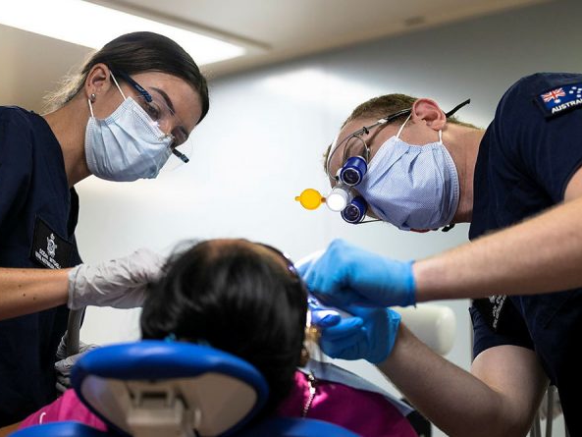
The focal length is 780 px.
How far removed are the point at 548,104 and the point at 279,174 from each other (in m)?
2.52

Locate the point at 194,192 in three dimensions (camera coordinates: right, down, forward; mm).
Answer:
(-506, -134, 4085)

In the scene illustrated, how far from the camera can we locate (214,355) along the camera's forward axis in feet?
2.90

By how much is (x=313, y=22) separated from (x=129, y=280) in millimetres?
2350

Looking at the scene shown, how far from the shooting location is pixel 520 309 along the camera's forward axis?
163cm

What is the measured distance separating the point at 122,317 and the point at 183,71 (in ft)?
6.92

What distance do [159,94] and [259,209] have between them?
1795 millimetres

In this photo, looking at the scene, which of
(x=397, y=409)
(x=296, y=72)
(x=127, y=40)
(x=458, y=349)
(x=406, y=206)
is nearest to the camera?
(x=397, y=409)

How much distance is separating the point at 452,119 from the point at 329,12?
66.9 inches

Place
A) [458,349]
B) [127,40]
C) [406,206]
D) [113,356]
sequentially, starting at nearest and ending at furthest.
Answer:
[113,356] < [406,206] < [127,40] < [458,349]

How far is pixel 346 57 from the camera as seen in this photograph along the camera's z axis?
382 centimetres

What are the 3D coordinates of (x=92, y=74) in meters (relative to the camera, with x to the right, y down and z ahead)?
(-0.54, -0.39, 2.09)

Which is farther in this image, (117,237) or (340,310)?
(117,237)

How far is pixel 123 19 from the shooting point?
3.51 metres

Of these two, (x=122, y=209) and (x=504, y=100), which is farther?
(x=122, y=209)

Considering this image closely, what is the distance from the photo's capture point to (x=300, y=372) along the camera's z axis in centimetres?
126

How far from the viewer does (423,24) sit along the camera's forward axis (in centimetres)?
359

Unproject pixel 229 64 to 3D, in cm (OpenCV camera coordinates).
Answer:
(-32, -81, 407)

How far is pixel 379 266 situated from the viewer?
1195 mm

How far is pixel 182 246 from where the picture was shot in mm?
1268

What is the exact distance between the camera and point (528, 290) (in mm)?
1159

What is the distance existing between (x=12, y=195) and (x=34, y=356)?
0.36 meters
